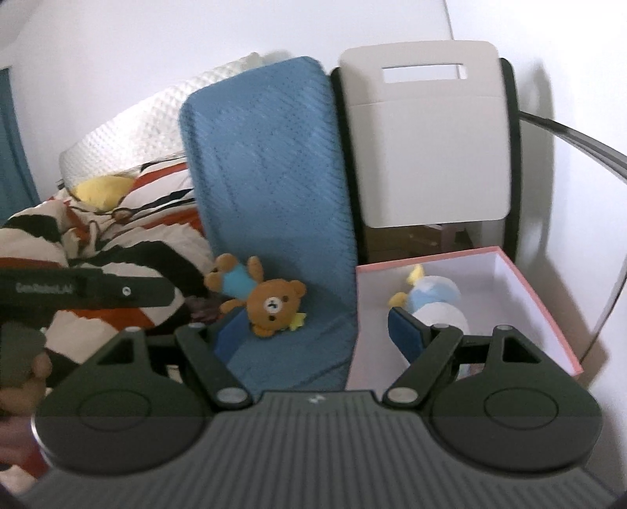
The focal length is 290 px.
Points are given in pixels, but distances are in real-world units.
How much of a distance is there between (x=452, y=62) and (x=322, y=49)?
769 millimetres

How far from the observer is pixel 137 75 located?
104.7 centimetres

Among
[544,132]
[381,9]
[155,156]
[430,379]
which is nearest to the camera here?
[430,379]

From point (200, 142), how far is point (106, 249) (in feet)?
1.629

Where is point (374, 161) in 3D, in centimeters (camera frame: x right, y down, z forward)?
(9.0, -14.3, 46.4)

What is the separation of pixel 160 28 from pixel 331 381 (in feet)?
5.114

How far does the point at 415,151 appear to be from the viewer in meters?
0.441

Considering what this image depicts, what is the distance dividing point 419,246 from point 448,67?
2.571ft

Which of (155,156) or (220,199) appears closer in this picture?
(220,199)

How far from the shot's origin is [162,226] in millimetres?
736

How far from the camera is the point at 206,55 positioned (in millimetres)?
985

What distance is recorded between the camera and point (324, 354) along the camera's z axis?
50.3cm

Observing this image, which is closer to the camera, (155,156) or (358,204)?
(358,204)

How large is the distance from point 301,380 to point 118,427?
463mm

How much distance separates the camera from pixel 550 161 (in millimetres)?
415

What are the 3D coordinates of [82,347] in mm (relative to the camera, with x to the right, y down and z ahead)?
(-426, 177, 371)

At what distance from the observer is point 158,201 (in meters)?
0.913

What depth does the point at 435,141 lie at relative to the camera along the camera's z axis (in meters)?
0.426

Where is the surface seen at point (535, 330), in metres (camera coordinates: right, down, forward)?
(0.339, 0.129, 0.357)

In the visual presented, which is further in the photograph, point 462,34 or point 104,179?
point 104,179

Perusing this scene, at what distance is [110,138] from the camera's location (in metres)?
1.155

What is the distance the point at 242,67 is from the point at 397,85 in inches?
31.57

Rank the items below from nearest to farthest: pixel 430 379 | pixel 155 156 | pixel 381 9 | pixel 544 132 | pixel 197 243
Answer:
pixel 430 379
pixel 544 132
pixel 197 243
pixel 381 9
pixel 155 156
